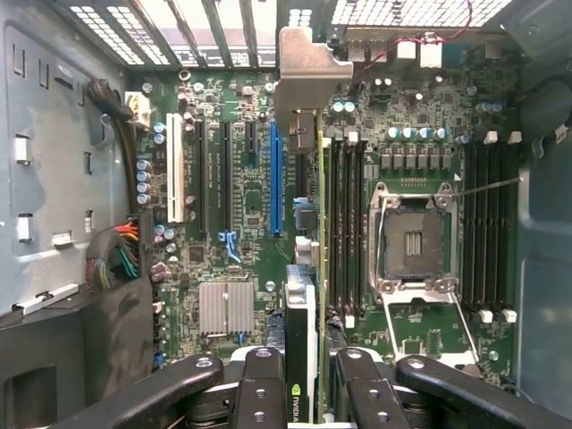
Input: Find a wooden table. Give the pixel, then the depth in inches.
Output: Wooden table not visible
Input: How far is the computer case near x=54, y=180 from me, looking through this camera?
Output: ~8 inches
Input: Distance of the spot at pixel x=503, y=59 from the lens?
Output: ~12 inches
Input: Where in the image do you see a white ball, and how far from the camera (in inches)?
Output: Not in view
